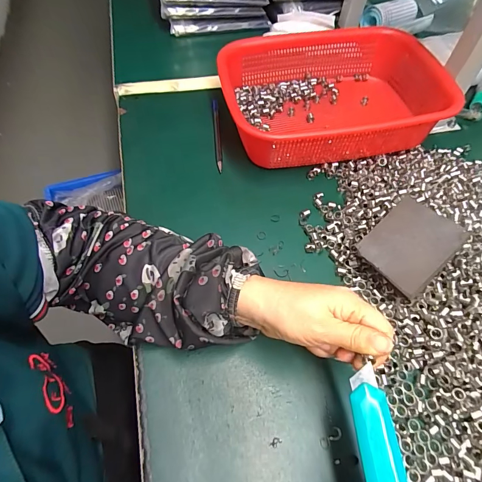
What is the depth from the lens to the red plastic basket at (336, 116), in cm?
46.6
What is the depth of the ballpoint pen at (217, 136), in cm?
47.1
